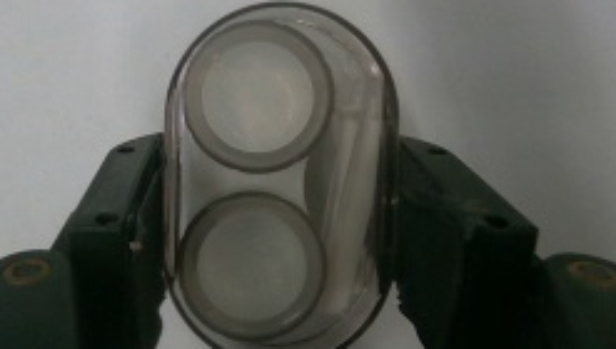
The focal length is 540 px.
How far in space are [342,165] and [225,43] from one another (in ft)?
0.080

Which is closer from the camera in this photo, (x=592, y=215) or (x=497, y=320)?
(x=497, y=320)

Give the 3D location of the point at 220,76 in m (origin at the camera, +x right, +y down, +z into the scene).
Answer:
(-0.013, -0.014, 0.077)

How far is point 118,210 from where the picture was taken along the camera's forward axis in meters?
0.072

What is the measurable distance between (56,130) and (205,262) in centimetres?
6.6

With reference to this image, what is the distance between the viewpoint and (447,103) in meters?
0.131

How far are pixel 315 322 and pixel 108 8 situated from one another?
89mm

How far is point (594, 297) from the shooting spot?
0.226 feet

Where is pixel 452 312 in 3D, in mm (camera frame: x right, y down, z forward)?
(18, 18, 76)

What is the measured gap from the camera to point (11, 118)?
0.120 metres

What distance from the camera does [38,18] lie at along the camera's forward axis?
121mm

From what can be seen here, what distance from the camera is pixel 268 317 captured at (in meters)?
0.078

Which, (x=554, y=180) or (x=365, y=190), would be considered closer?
(x=365, y=190)

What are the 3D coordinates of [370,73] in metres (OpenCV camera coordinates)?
(0.009, -0.015, 0.084)

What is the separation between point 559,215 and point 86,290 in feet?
0.353

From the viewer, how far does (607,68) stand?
135 millimetres

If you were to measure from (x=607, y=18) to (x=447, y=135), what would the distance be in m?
0.046

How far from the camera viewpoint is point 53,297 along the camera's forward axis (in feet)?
0.199

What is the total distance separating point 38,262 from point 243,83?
0.037 metres

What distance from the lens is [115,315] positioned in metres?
0.071
